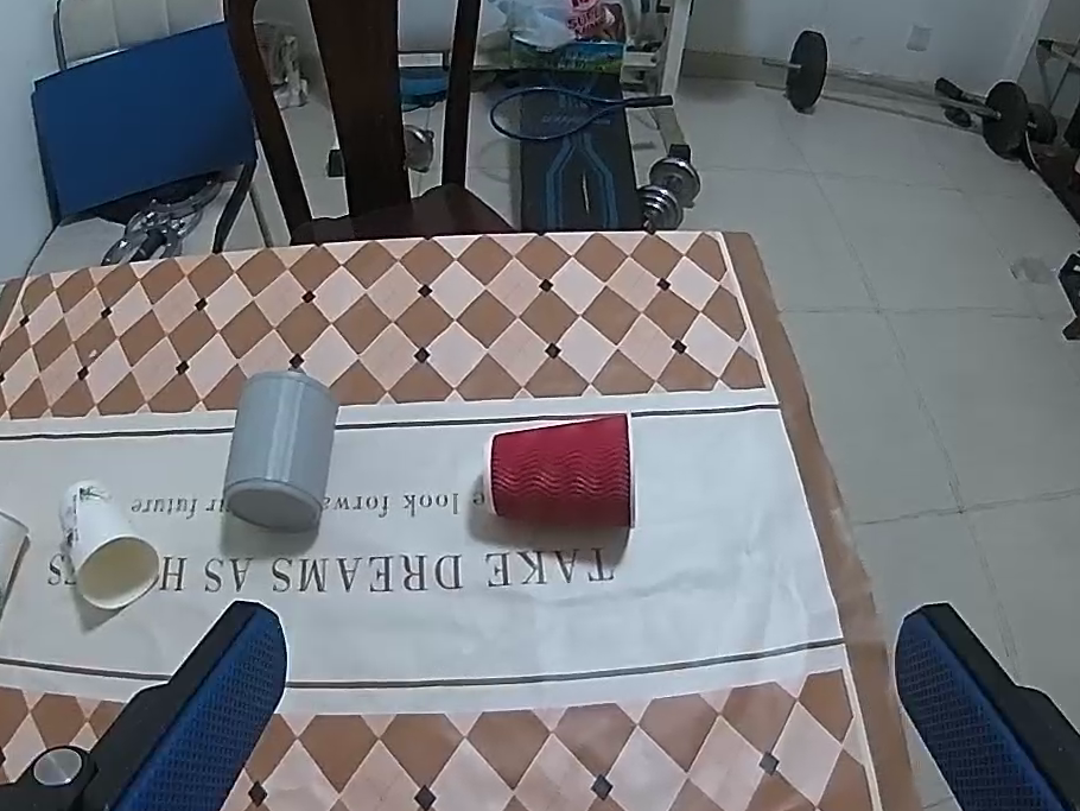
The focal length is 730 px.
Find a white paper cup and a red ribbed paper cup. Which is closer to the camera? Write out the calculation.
White paper cup: at (118, 565), depth ≈ 46.6 cm
Red ribbed paper cup: at (559, 474), depth ≈ 51.5 cm
Comparison: 46.6 < 51.5
Answer: white paper cup
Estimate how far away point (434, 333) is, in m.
0.67
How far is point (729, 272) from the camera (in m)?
0.75
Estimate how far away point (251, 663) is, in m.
0.09
